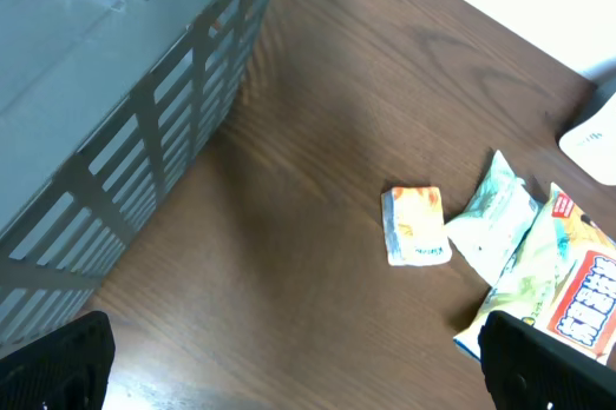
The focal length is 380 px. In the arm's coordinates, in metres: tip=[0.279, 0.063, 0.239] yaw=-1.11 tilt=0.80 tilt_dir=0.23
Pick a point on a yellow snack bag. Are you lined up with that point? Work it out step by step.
Yellow snack bag: pixel (571, 280)
Spot straight below the gripper: (221, 326)
Offset right in the picture ≈ 0.315 m
Offset up in the picture ≈ 0.043 m
Picture right, in the arm's axes = (cos(yaw), sin(yaw)) = (cos(-1.11), sin(-1.11)) = (0.445, -0.896)
Picture up, in the arm's axes = (-sin(yaw), cos(yaw)) = (0.896, 0.445)
Move = offset right * picture right + offset up * picture up = 0.315 * (0.445, -0.896) + 0.043 * (0.896, 0.445) = (0.179, -0.263) m
Target = tip + move = (0.279, 0.063) + (0.179, -0.263) = (0.458, -0.200) m
Distance to move = sqrt(0.179^2 + (-0.263)^2) = 0.318 m
Lined up (within 0.02 m)? 0.318 >= 0.02, so no
